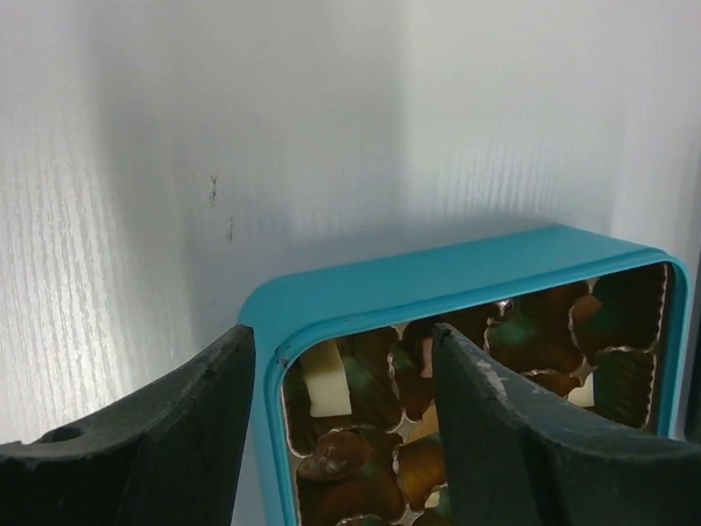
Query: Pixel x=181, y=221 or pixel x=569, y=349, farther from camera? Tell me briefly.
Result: Looks like pixel x=569, y=349.
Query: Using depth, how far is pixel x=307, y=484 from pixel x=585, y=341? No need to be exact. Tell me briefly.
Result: It's about 14 centimetres.
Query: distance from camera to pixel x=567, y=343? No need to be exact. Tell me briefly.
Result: Approximately 23 centimetres.
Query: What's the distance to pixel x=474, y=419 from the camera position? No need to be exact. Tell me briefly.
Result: The depth is 9 centimetres.
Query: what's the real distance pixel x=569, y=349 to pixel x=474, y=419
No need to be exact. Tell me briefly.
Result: Around 15 centimetres, point to point.
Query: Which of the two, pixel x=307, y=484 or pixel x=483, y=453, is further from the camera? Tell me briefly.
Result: The more distant is pixel x=307, y=484.
